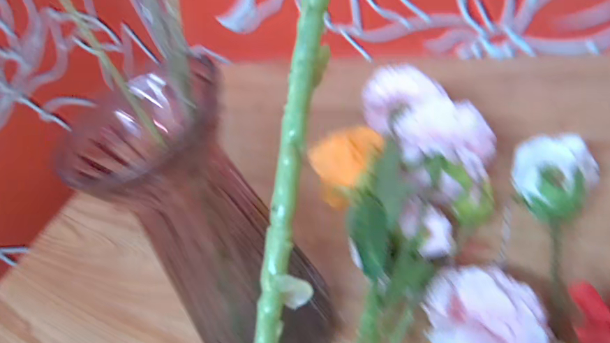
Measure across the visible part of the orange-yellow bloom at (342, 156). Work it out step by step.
True size ~ 6.1 cm
Edge pixels: (323, 184), (365, 125)
Size in the image = sqrt((365 - 323)**2 + (184 - 125)**2) = 72 px
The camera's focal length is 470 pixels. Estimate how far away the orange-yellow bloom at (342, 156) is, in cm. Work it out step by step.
Depth = focal length * true size / size in the image = 470 * 6.1 / 72 = 39.8 cm
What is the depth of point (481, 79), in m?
0.48
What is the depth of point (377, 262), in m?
0.33
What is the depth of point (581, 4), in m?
0.45
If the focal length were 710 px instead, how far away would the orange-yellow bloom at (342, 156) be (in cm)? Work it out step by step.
Depth = focal length * true size / size in the image = 710 * 6.1 / 72 = 60.2 cm
